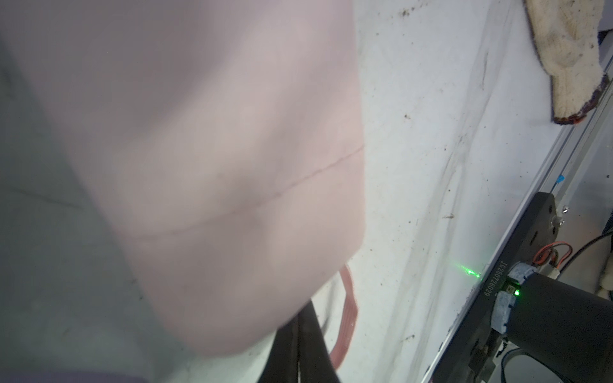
[request] Measure point (372, 113) to point (182, 367), straight line. (in centimetres)
[reply] 12.4
[request] Tell which is farther away: point (523, 141) or point (520, 15).
[reply] point (523, 141)
[request] Point (532, 262) further away than point (372, 113)? Write 1 for yes and 0 for no.
[reply] 1
[request] Looking at this photo, is point (182, 367) or point (518, 213) farther from where the picture was taken?
[reply] point (518, 213)
[request] Checking: how far is point (426, 274) from my camera right now? (in centimetres)
[reply] 14.4
